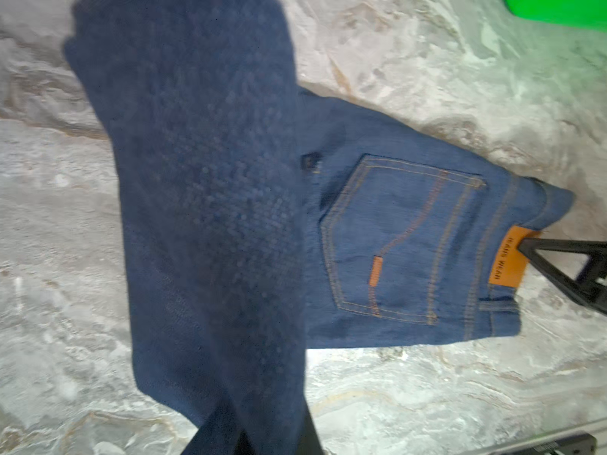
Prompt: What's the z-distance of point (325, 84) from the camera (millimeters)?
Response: Approx. 254 mm

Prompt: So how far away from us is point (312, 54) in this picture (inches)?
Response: Approx. 9.8 in

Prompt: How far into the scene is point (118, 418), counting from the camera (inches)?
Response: Approx. 8.6 in

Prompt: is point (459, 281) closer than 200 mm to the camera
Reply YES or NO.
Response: NO

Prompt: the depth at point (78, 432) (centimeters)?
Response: Approx. 20.8 cm

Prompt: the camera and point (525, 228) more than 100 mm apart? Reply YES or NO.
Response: YES

